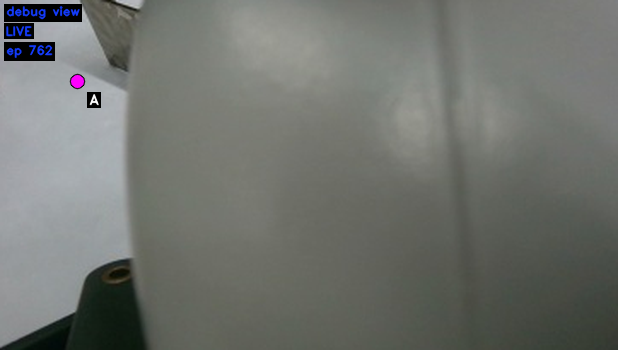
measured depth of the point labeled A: 35 cm
